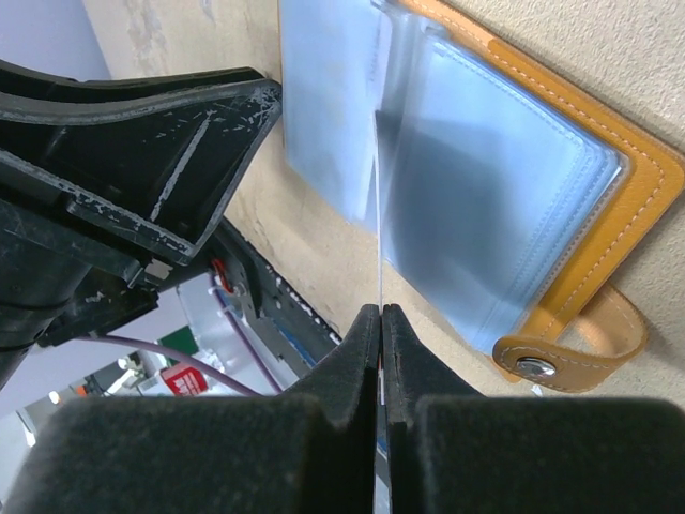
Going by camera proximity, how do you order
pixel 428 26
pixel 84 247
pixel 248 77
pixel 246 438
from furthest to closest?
pixel 248 77
pixel 84 247
pixel 428 26
pixel 246 438

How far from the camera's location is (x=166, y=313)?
3.381 feet

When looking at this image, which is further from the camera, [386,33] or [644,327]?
[386,33]

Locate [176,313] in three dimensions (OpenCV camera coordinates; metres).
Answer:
(-0.363, 0.124, 1.058)

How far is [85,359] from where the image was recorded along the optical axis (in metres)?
0.998

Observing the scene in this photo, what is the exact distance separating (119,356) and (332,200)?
3.324 feet

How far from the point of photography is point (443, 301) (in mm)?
166

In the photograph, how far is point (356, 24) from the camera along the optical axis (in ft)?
0.483

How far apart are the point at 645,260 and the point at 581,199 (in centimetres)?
2.5

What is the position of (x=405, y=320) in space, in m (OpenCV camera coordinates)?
(0.017, 0.017, 0.125)

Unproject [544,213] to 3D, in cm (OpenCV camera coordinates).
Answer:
(5.1, -1.1, 11.4)

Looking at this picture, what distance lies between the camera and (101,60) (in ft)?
1.967

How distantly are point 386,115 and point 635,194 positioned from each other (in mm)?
83

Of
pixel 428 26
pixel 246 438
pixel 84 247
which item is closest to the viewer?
pixel 246 438

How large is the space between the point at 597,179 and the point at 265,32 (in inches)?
6.78

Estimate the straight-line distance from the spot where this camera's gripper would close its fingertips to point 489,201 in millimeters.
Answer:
48

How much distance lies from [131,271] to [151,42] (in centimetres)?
25.6

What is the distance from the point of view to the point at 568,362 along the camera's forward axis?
110 millimetres

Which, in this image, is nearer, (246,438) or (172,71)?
(246,438)

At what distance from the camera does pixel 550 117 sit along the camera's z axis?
10.4cm

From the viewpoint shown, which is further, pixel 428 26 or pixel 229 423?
pixel 428 26

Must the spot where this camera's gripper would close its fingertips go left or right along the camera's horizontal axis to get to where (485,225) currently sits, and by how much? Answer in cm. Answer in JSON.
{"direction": "right", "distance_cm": 2.9}

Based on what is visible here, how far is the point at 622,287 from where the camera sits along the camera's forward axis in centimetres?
11.8

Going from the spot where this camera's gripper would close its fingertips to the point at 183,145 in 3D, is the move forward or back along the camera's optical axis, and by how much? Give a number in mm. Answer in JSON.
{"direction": "forward", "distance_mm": 44}

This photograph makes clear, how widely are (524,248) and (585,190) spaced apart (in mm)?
26

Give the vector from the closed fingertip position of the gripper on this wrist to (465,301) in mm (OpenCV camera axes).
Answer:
(29, -3, 6)

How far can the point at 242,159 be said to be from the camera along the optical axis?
0.205 metres
